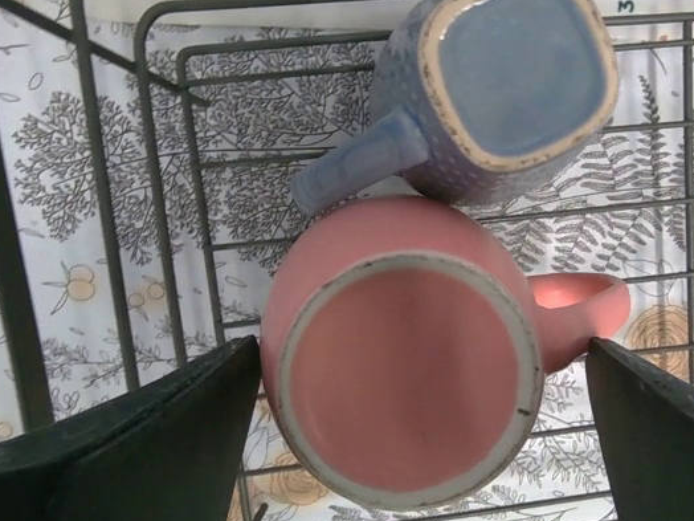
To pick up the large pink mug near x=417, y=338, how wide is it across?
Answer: 7 cm.
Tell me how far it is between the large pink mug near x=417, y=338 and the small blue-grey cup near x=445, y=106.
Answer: 5 cm.
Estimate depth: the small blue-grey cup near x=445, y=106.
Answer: 13 cm.
